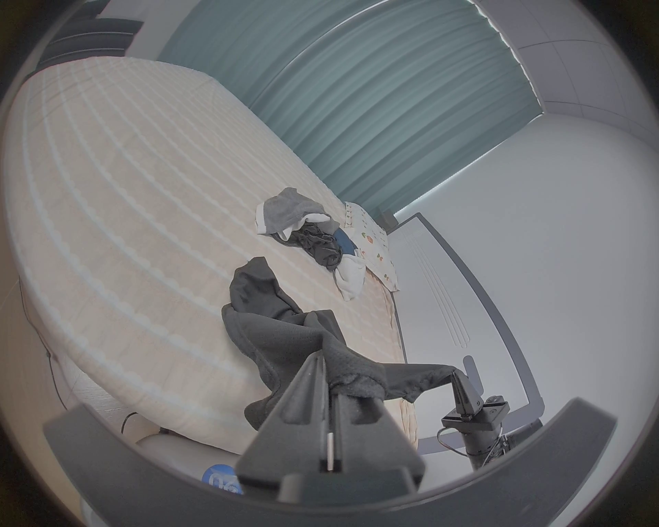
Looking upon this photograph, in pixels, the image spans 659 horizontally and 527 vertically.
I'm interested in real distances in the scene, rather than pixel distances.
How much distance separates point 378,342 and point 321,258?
15.28 inches

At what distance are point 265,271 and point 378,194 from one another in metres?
1.604

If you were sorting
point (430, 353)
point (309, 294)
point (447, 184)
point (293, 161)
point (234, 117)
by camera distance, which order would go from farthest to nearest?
point (447, 184) → point (293, 161) → point (234, 117) → point (430, 353) → point (309, 294)

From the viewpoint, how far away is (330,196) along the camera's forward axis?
1207 mm

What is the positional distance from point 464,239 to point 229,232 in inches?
44.75

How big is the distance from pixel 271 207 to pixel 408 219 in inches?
50.36

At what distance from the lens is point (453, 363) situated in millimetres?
528

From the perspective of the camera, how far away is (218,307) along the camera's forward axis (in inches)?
10.85

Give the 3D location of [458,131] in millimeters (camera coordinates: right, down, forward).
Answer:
(1180, -1208, 1166)

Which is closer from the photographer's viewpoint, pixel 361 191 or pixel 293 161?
pixel 293 161

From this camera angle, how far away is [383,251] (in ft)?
3.319

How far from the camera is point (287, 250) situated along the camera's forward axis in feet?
1.694

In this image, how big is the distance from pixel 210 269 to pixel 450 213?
140.8cm

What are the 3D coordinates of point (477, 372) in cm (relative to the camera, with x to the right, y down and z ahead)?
(51.0, 37.6, 43.8)

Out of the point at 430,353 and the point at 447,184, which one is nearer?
the point at 430,353

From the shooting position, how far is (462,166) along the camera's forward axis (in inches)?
53.42

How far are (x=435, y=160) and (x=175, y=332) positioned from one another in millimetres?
2010

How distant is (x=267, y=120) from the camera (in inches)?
51.28

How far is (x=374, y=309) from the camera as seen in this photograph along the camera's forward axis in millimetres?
771

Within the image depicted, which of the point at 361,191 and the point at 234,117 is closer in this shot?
the point at 234,117

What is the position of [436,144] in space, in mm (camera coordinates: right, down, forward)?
(984, -1084, 1287)

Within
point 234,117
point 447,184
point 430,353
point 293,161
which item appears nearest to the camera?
point 430,353

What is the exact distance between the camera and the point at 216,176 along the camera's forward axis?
0.424 meters
